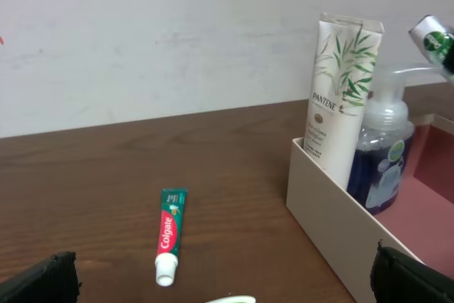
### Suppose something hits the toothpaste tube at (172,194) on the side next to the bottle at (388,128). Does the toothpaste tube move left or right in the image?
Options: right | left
left

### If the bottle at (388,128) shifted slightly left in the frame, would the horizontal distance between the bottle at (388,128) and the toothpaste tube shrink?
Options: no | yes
yes

